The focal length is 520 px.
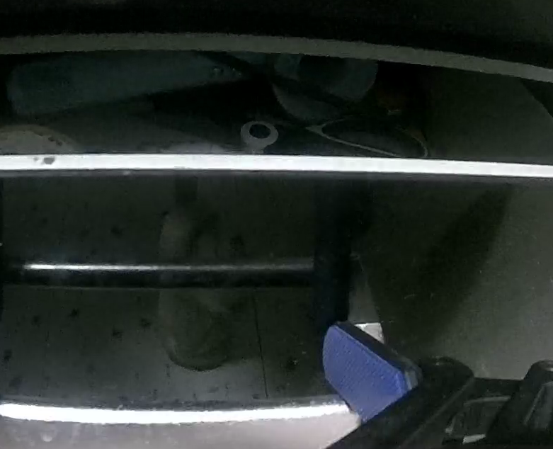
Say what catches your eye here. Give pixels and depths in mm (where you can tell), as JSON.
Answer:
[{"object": "handle", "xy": [163, 421]}, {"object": "white roll", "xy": [15, 141]}, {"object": "blue tube", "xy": [107, 85], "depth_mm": 299}]

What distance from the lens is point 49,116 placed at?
0.296 metres

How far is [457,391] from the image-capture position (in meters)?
0.086

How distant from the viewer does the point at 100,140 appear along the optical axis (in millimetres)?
296

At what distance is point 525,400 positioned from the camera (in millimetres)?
85

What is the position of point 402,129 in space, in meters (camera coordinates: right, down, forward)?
(0.083, -0.060, 0.331)

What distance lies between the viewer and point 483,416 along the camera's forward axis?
0.091m

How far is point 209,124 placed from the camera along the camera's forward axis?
31.6 centimetres

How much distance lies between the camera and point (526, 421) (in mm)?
80

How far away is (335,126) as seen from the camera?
0.321 m

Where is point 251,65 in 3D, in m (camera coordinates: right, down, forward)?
(-0.013, -0.097, 0.314)
